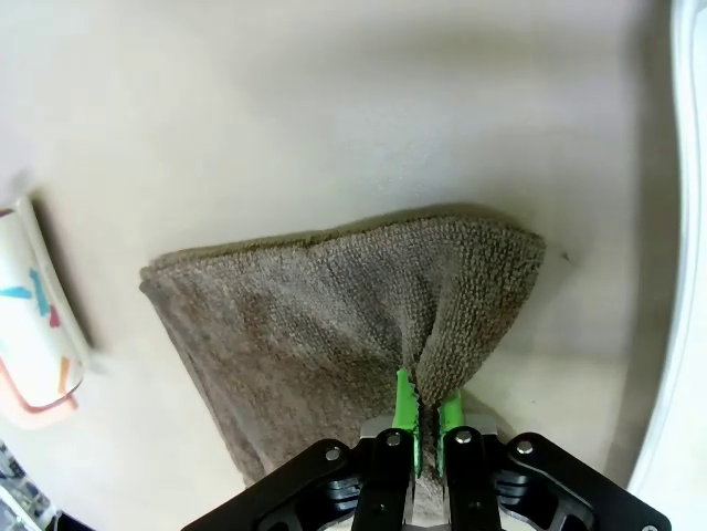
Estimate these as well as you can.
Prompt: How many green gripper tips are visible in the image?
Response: Two green tips.

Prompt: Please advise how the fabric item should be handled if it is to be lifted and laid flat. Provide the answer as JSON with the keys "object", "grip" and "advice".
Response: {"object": "cloth", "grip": "firm pinch on the gathered fabric", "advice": "Lift it slowly, let the folds hang loose, then lower it gradually so that it spreads out without bunching."}

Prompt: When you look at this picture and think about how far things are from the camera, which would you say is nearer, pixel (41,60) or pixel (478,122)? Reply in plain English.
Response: The nearer one is pixel (478,122).

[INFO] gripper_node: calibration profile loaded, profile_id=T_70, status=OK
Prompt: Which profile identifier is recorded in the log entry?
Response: T_70

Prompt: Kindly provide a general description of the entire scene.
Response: A robotic gripper with black arms and green tips is positioned at a greyish-brown, textured cloth lying on a pale surface. At the left edge is a white object with colourful markings and a pinkish edge, while a white curved form runs along the right side.

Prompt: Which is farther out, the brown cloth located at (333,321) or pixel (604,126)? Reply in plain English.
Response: The farther one is the brown cloth located at (333,321).

